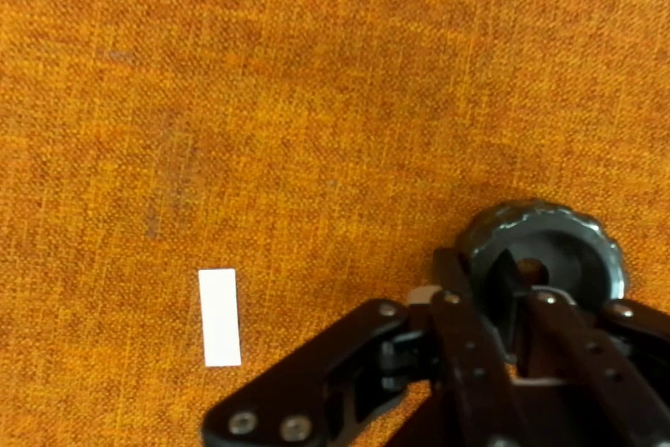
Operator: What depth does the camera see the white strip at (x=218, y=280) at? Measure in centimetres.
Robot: Close to 17.6 centimetres.
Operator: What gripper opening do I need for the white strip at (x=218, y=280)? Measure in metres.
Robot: I'd estimate 0.013 metres.
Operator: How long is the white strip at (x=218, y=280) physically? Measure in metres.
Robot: It comes to about 0.038 metres.
